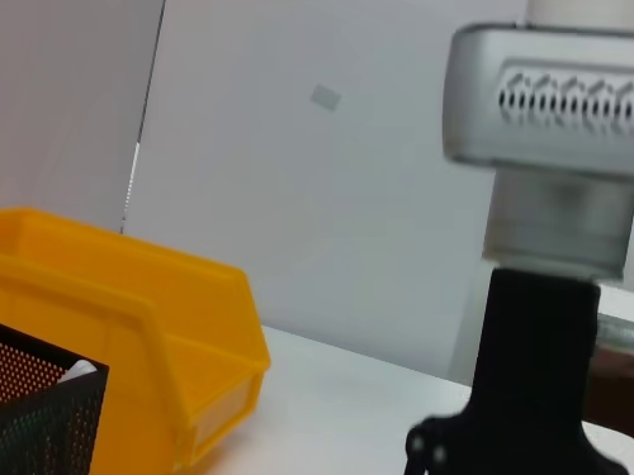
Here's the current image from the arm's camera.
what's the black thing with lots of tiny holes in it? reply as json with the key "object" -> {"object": "mesh basket"}
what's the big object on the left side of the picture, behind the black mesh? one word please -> bin
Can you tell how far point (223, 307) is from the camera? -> Approx. 0.544 m
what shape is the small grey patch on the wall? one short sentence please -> it's roughly a tilted rectangle.
